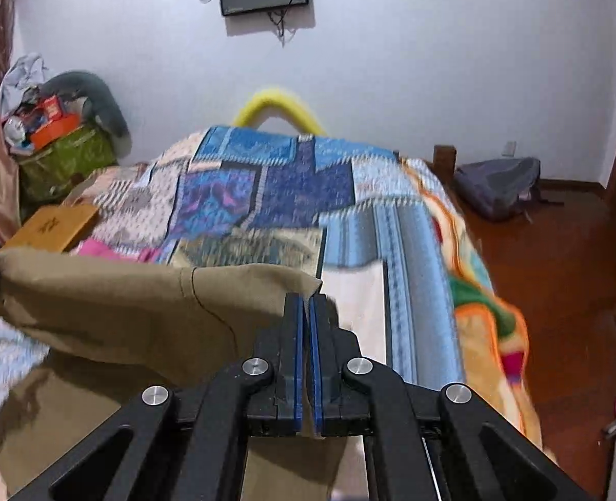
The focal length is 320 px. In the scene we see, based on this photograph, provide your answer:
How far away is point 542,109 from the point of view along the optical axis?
1212mm

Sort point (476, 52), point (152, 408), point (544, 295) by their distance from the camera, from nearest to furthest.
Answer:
point (152, 408) < point (544, 295) < point (476, 52)

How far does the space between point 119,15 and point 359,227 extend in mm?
1657

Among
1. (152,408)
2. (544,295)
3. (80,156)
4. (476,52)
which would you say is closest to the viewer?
(152,408)

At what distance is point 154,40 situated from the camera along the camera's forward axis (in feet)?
3.860

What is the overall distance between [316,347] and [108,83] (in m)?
1.885

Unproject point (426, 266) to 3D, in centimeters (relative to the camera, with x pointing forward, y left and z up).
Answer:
(40.5, -15.9, -2.3)

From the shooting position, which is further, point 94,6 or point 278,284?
point 94,6

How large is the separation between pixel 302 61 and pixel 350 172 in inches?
37.67

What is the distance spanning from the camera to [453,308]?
35.4 centimetres

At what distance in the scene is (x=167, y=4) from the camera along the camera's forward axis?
105.9cm

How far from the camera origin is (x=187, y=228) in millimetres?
616

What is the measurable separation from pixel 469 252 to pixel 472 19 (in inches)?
51.05

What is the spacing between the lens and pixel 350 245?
475 mm

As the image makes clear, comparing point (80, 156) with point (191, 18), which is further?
point (80, 156)

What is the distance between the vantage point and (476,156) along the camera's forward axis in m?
1.457

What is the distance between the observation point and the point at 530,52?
40.78 inches

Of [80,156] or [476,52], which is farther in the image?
[80,156]

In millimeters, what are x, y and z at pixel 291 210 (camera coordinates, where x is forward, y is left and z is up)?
(566, 30, 71)

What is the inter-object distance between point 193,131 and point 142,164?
568 millimetres

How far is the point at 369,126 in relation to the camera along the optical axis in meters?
1.419

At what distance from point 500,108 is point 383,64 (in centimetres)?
64.9

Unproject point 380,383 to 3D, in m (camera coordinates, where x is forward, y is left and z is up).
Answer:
(0.073, -0.018, -0.033)
